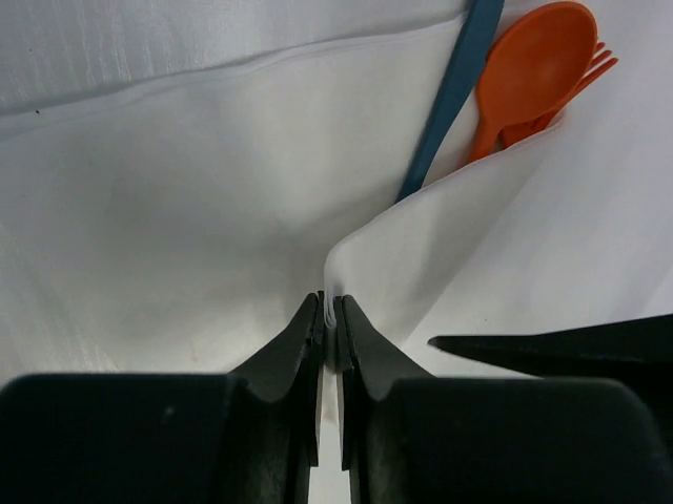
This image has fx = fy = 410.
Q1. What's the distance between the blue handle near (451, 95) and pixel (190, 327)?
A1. Approximately 12.6 cm

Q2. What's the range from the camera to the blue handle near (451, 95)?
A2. Approximately 14.9 cm

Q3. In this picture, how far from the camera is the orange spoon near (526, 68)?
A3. Approximately 15.1 cm

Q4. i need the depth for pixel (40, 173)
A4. Approximately 9.8 cm

